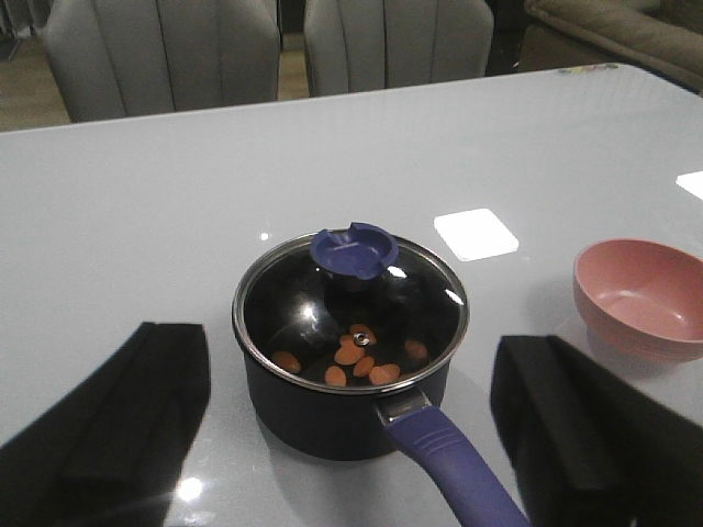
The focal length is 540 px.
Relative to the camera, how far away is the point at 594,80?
3.304ft

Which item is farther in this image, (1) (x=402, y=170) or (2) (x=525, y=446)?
(1) (x=402, y=170)

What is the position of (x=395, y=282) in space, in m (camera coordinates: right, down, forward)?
(0.033, 0.033, 0.403)

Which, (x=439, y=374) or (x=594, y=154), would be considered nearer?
(x=439, y=374)

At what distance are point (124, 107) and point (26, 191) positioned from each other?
0.629 meters

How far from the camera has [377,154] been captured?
76.7 cm

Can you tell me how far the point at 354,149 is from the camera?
2.541ft

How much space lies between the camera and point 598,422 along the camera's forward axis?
8.4cm

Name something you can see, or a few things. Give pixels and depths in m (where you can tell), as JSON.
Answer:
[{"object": "ham", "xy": [359, 368], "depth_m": 0.362}, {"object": "lid", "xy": [352, 313]}, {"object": "white tabletop", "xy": [166, 220], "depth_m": 0.628}, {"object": "pot", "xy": [331, 412], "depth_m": 0.355}]

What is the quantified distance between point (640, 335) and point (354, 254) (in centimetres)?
23.1

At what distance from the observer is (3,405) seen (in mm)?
425

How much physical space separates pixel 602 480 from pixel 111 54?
1.314 m

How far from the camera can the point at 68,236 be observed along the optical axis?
0.599 meters

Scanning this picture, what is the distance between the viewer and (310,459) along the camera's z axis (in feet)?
1.292

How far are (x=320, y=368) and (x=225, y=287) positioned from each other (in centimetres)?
20.6

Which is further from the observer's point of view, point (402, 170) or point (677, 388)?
point (402, 170)

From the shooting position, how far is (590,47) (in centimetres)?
158.3

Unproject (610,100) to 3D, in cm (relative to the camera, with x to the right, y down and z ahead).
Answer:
(44.3, -23.9, 93.5)
